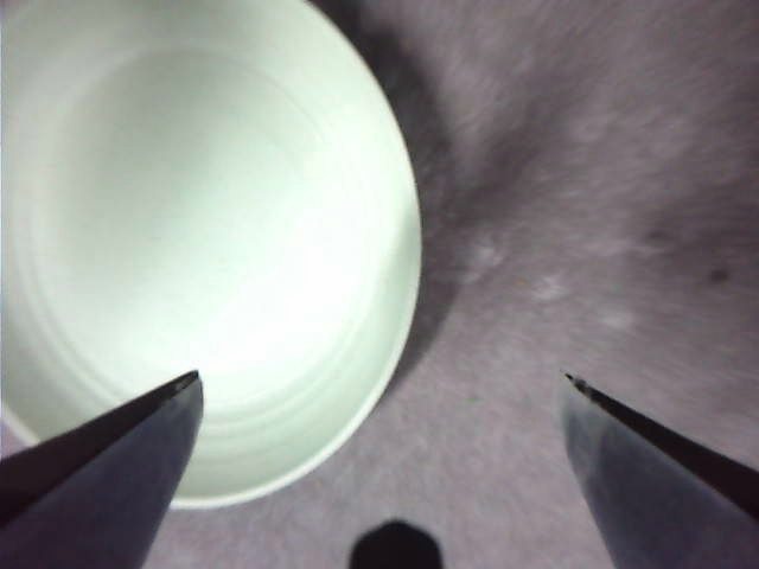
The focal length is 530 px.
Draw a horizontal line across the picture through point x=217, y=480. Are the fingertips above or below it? The fingertips appear above point x=217, y=480 in the picture.
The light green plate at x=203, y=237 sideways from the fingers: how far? 7.4 centimeters left, more or less.
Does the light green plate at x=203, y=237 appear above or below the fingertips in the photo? The light green plate at x=203, y=237 appears above the fingertips in the photo.
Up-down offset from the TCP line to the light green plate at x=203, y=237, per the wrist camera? 1.2 centimeters up relative to the gripper axis.
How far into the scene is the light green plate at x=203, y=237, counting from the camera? Close to 21.5 centimeters.
